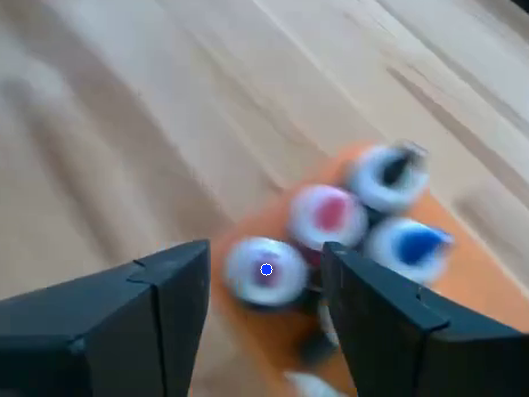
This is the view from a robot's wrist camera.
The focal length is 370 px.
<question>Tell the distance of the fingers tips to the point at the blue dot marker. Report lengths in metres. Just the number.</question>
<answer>0.046</answer>
